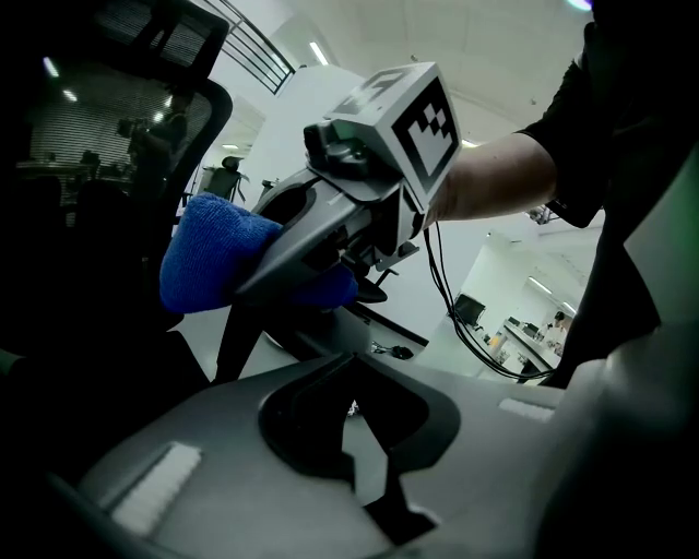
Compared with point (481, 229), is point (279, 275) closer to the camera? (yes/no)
yes
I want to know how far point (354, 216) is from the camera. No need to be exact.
11 centimetres
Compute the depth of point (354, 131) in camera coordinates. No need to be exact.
10 centimetres
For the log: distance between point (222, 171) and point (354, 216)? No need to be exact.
224 centimetres
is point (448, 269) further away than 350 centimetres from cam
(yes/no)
no
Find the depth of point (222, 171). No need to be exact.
139 centimetres
